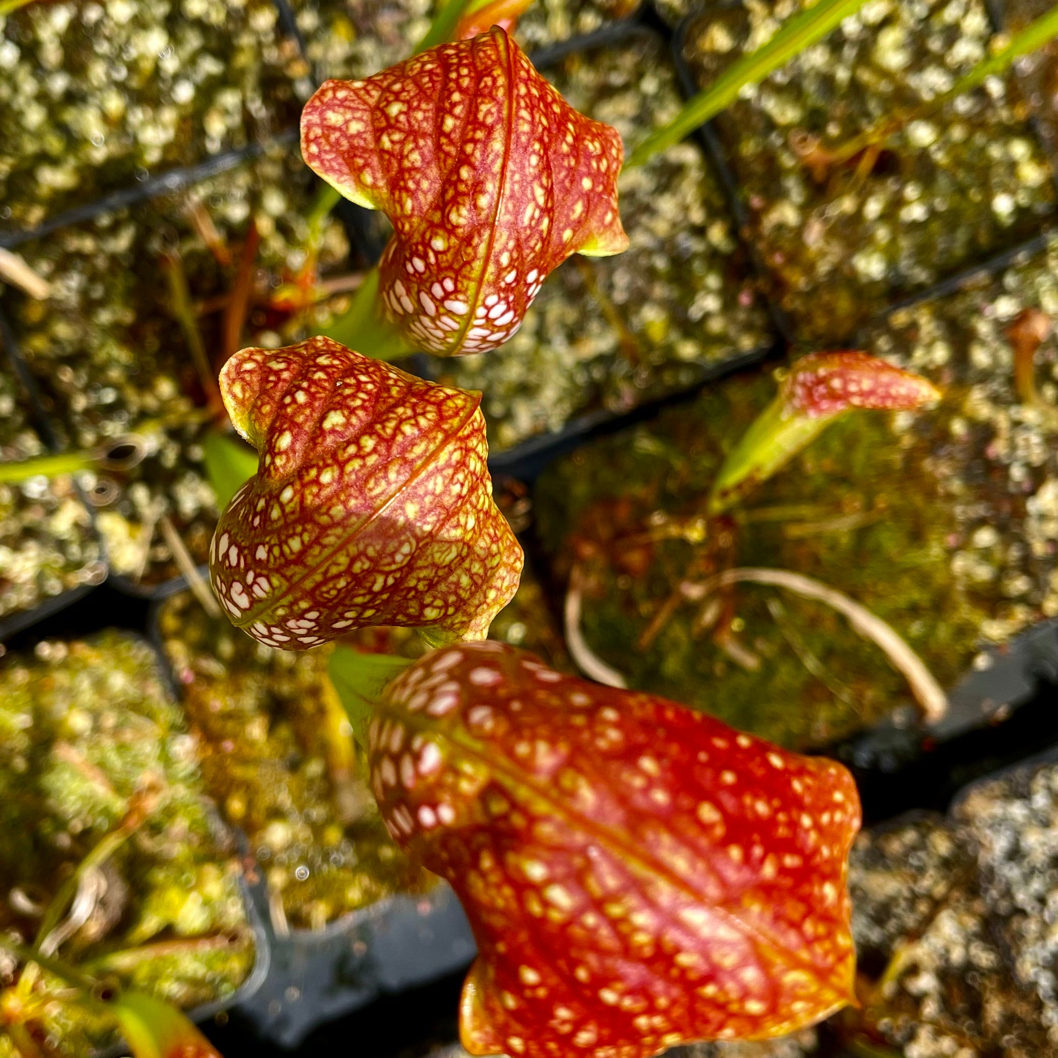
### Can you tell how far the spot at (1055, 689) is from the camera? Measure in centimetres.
20.9

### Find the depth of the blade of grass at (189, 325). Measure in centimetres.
17.5

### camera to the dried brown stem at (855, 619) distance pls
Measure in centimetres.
18.4

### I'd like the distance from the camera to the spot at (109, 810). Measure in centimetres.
17.9

